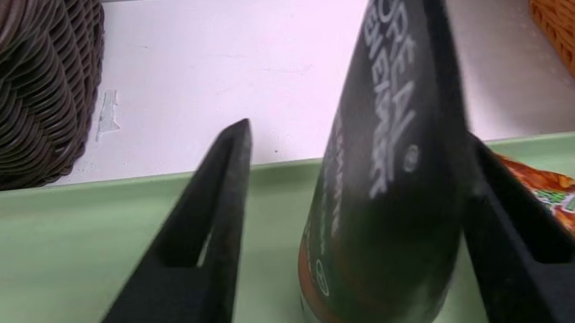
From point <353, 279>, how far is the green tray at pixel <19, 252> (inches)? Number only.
6.4
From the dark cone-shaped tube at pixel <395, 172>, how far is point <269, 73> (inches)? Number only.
7.9
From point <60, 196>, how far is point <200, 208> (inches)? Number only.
4.8
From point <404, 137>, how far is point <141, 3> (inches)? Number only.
11.5
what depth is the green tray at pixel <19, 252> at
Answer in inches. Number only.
7.3
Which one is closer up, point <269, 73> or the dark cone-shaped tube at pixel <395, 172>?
dark cone-shaped tube at pixel <395, 172>
